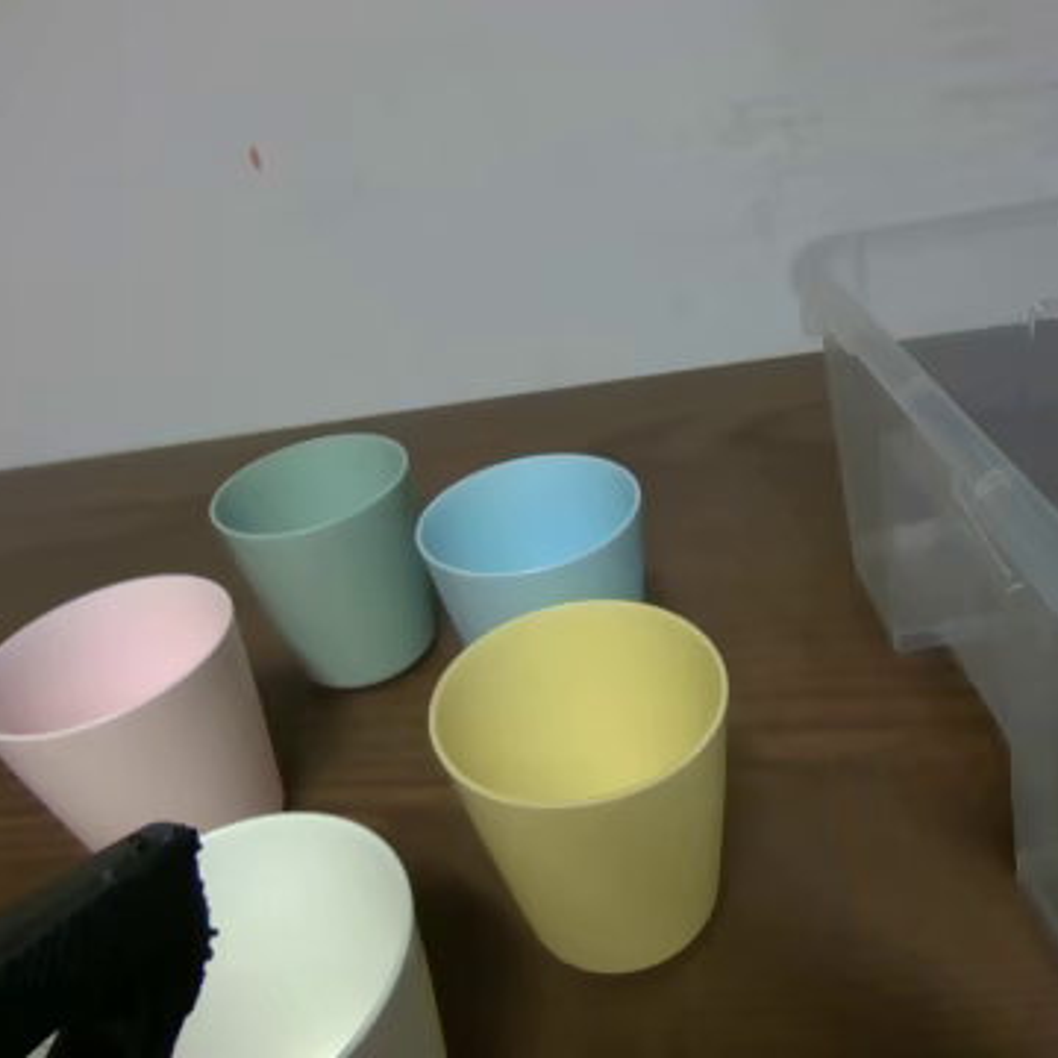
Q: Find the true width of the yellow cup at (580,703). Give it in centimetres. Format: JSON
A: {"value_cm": 7}
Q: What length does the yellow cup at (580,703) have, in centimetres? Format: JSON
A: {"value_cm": 10}
